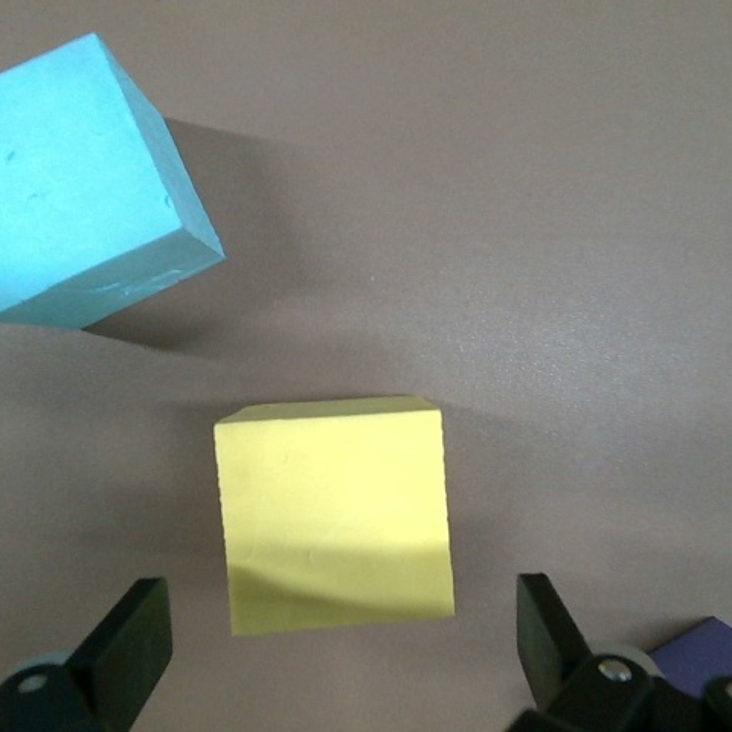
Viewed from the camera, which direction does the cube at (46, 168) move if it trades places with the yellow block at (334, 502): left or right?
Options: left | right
right

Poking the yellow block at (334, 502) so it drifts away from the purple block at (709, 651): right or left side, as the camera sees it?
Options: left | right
right

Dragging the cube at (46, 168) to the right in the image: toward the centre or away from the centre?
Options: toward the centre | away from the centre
toward the centre

